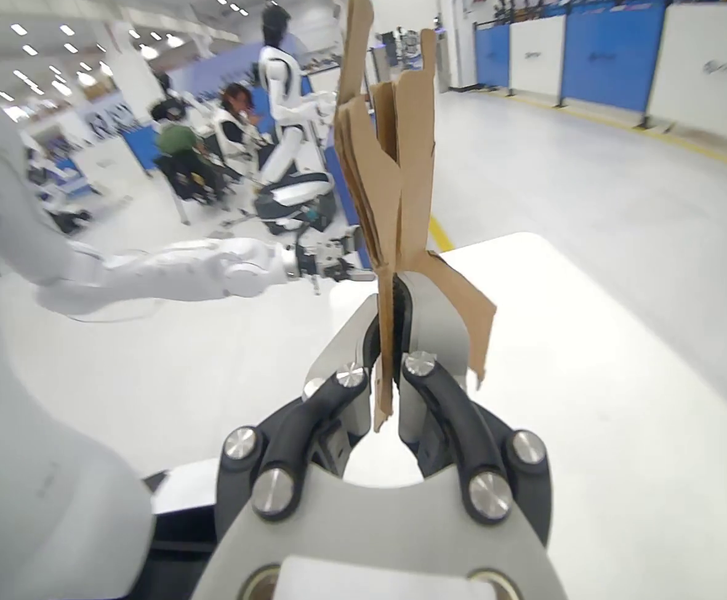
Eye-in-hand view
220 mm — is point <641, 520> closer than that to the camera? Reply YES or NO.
NO.
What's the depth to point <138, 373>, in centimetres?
183.7
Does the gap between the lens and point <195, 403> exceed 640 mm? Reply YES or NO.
YES.
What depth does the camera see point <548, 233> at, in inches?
76.9
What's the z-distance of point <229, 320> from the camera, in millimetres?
2029
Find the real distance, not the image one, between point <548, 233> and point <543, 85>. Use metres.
3.818
